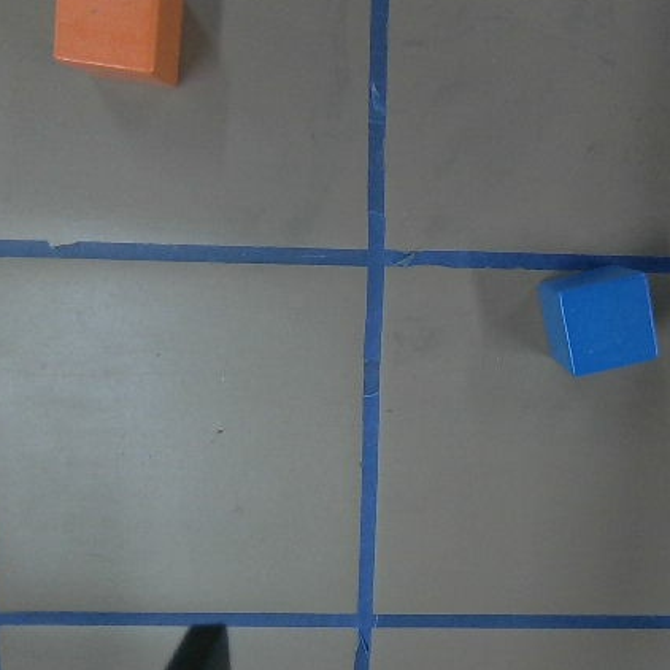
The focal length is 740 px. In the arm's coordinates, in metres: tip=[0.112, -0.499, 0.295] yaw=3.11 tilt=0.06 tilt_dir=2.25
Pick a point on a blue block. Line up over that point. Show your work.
Blue block: at (600, 323)
Going straight down, the gripper lands at: (395, 389)
Error right in the picture ≈ 0.110 m
Error up in the picture ≈ 0.042 m
Picture right, in the arm's axes = (cos(yaw), sin(yaw)) = (cos(3.11), sin(3.11)) = (-1.000, 0.032)
Picture up, in the arm's axes = (-sin(yaw), cos(yaw)) = (-0.032, -1.000)
Move = error right * picture right + error up * picture up = 0.110 * (-1.000, 0.032) + 0.042 * (-0.032, -1.000) = (-0.111, -0.038) m
Goal = tip + move = (0.112, -0.499) + (-0.111, -0.038) = (0.001, -0.537) m
Length of the move = sqrt((-0.111)^2 + (-0.038)^2) = 0.117 m
Lined up already (within 0.02 m)? 0.117 >= 0.02, so no
